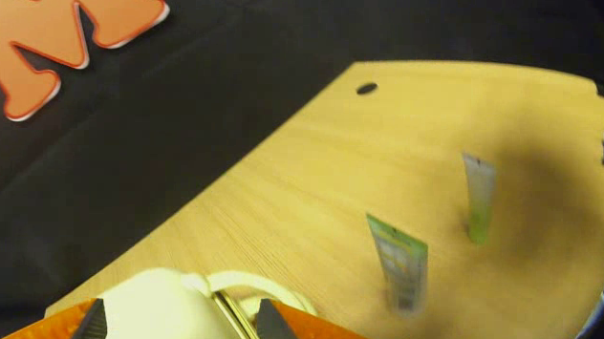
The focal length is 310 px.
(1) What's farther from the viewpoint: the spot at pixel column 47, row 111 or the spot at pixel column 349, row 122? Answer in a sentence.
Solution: Of the pair the spot at pixel column 47, row 111 and the spot at pixel column 349, row 122, the one farther out is the spot at pixel column 349, row 122.
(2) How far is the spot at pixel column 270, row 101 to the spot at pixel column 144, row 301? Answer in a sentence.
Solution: The actual distance between the spot at pixel column 270, row 101 and the spot at pixel column 144, row 301 is close to 0.551 m.
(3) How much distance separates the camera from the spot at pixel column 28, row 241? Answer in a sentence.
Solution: The spot at pixel column 28, row 241 appears at a camera distance of 0.460 m.
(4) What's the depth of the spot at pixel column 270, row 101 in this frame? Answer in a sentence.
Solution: The spot at pixel column 270, row 101 has a depth from the camera of 0.694 m.
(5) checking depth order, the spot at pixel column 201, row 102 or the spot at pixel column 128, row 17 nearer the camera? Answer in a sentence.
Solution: Out of the spot at pixel column 201, row 102 and the spot at pixel column 128, row 17, closest to the camera is the spot at pixel column 128, row 17.
